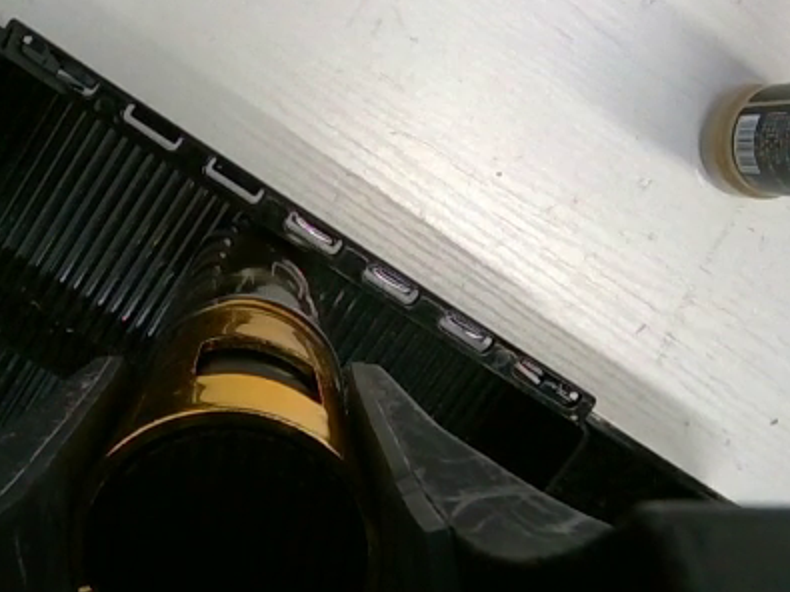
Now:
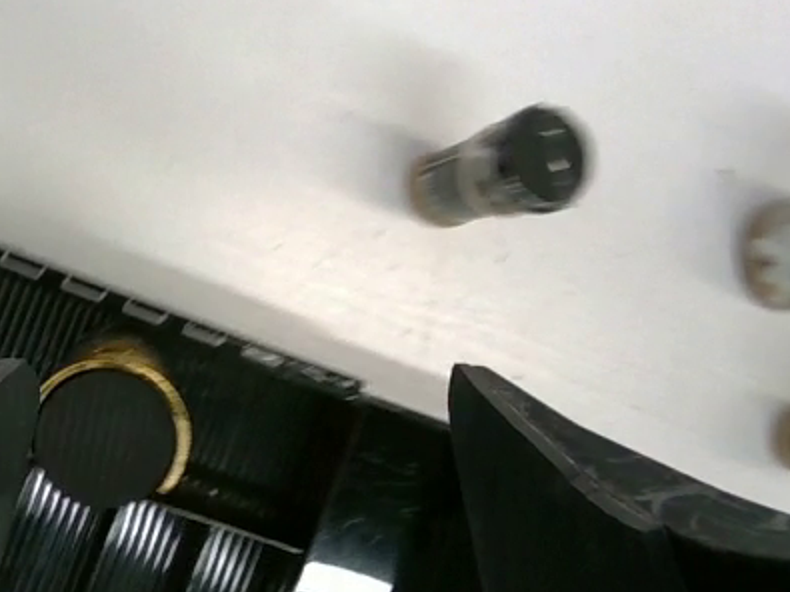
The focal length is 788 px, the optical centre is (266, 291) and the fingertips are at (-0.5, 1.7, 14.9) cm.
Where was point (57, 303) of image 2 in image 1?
[186, 185]
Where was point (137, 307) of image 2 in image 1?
[304, 223]
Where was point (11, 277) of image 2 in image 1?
[132, 138]
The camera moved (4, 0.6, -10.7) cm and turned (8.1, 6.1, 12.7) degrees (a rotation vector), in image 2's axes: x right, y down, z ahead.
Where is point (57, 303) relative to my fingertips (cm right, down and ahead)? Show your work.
In image 1: (186, 185)
Lens distortion: small
Corrected for the turn = (186, 185) rotated by (-8.1, -6.1, -12.7) degrees = (92, 325)
Parallax in x = 92 − 57 = 35 px
Pixels from centre = 92 − 266 = -174 px
Depth = (focal length × move right − pixels from centre × move ahead) / parallax = (788 × 4 − (-174) × (-10.7)) / 35 = (3152 − 1861.8) / 35 = 1290.2 / 35 = 36.9 cm
Right of the camera = (x − centre x) × depth / focal length = (57 − 266) × 36.9 / 788 = -9.8 cm
Down from the camera = (y − centre y) × depth / focal length = (303 − 291) × 36.9 / 788 = 0.6 cm
Offset = (right, down, depth) − fingertips = (-9.8, 0.6, 36.9) − (-0.5, 1.7, 14.9) = (-9.3, -1.1, 22.0) cm
Between the fingers? no
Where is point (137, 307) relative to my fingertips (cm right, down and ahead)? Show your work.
In image 1: (304, 223)
Lens distortion: small
Corrected for the turn = (304, 223) rotated by (-8.1, -6.1, -12.7) degrees = (217, 336)
Parallax in x = 217 − 137 = 80 px
Pixels from centre = 217 − 266 = -49 px
Depth = (focal length × move right − pixels from centre × move ahead) / parallax = (788 × 4 − (-49) × (-10.7)) / 80 = (3152 − 524.3) / 80 = 2627.7 / 80 = 32.8 cm
Right of the camera = (x − centre x) × depth / focal length = (137 − 266) × 32.8 / 788 = -5.4 cm
Down from the camera = (y − centre y) × depth / focal length = (307 − 291) × 32.8 / 788 = 0.7 cm
Offset = (right, down, depth) − fingertips = (-5.4, 0.7, 32.8) − (-0.5, 1.7, 14.9) = (-4.9, -1.0, 17.9) cm
Between the fingers? no
